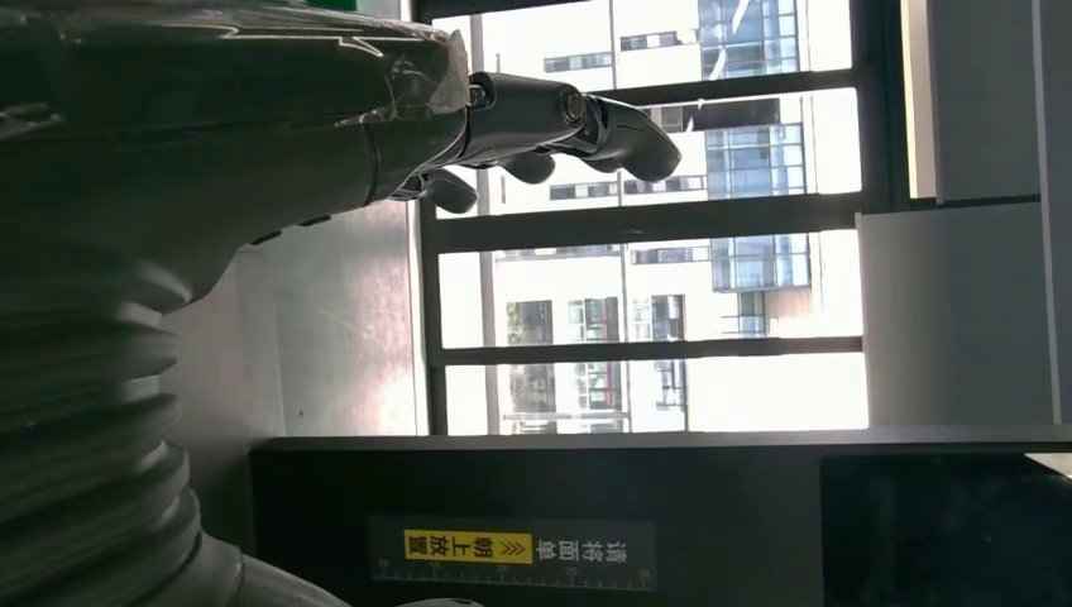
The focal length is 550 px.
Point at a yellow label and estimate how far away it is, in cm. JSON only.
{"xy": [463, 546], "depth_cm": 35.1}
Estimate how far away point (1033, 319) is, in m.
1.513
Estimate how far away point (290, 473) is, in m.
0.372
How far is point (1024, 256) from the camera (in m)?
1.526
